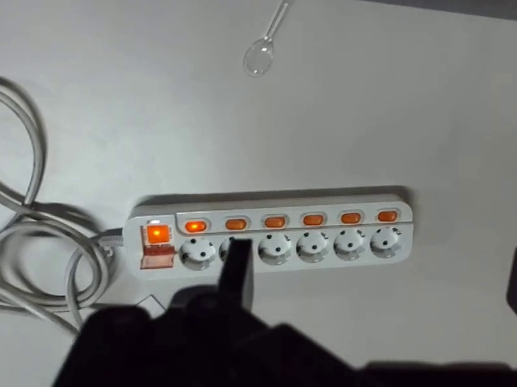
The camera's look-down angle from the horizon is 72°.
